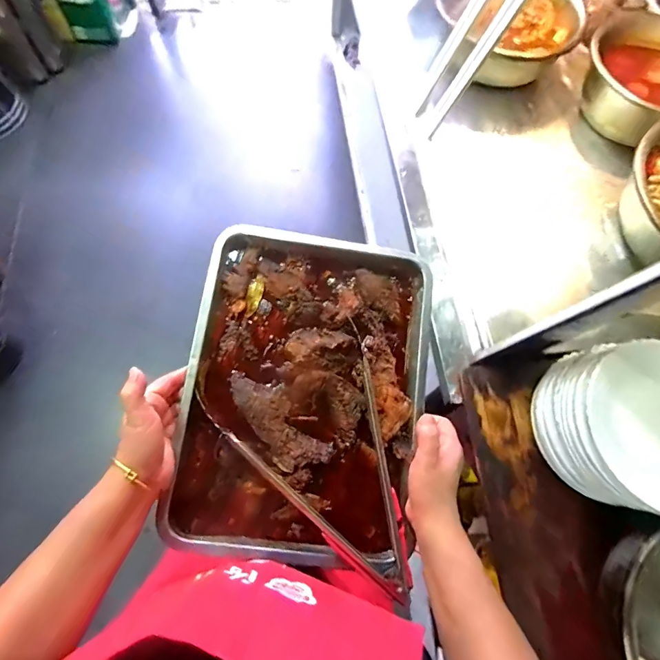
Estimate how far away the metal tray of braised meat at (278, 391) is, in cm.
49.1
